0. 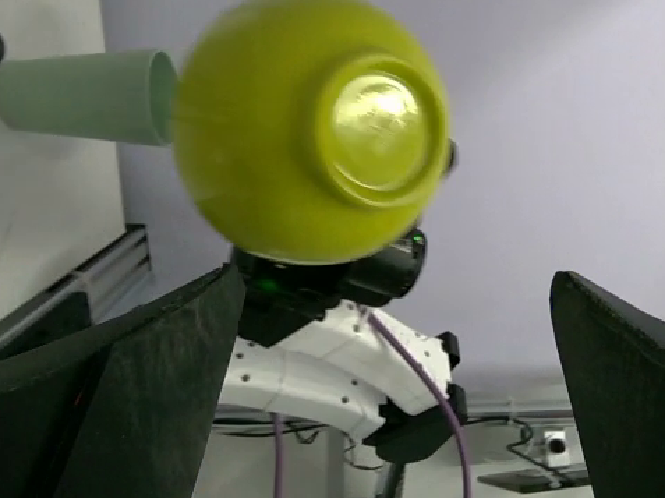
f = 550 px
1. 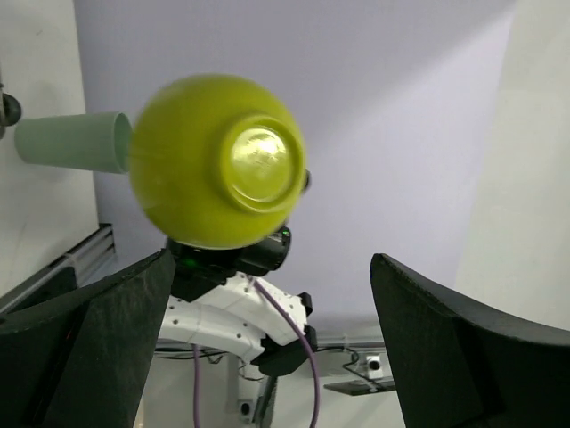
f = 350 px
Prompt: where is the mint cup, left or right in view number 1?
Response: left

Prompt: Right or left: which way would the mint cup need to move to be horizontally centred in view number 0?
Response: right

